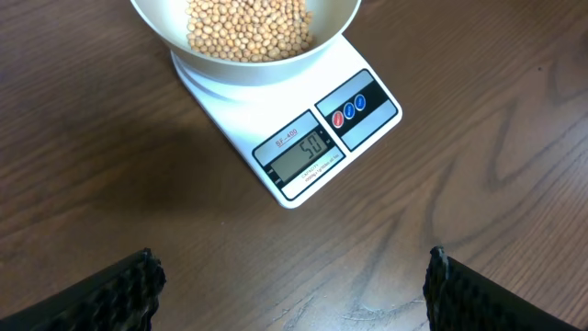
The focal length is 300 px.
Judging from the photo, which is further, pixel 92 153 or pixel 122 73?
pixel 122 73

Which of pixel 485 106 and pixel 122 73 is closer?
pixel 122 73

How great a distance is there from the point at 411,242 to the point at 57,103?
1.145 ft

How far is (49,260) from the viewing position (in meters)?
0.24

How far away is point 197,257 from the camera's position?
0.25m

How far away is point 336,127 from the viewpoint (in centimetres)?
27.8

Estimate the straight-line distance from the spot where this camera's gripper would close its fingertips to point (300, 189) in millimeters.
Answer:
168

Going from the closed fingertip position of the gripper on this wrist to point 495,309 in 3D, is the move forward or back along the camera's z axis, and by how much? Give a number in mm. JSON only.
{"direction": "back", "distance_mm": 26}

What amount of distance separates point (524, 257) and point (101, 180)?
15.91 inches

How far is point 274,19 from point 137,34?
14.2 cm

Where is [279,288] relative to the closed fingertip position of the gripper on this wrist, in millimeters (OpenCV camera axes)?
(-13, 71, 160)

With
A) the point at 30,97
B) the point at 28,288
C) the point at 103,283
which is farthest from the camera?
the point at 30,97

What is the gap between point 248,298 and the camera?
25.0cm

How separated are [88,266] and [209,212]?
10.2 centimetres

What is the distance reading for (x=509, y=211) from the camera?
0.30 metres

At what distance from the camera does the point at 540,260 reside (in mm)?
294

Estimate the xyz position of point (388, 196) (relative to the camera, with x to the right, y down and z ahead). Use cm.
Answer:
(8.9, 3.0, 28.9)

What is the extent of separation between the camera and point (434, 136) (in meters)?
0.31

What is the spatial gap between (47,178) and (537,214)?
0.47 m

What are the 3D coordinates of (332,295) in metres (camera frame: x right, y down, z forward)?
(0.031, 0.114, 0.260)

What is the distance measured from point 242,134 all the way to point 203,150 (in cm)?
4.4

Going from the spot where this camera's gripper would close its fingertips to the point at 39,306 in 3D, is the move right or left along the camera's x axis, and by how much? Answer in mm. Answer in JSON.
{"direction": "left", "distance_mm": 52}

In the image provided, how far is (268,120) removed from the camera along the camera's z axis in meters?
0.26

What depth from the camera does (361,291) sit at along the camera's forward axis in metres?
0.26

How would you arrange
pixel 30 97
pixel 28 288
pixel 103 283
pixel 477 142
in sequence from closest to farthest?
pixel 103 283 → pixel 28 288 → pixel 30 97 → pixel 477 142

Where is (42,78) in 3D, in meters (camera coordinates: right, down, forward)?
(-0.232, -0.079, 0.269)

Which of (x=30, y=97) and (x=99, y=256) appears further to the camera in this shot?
(x=30, y=97)
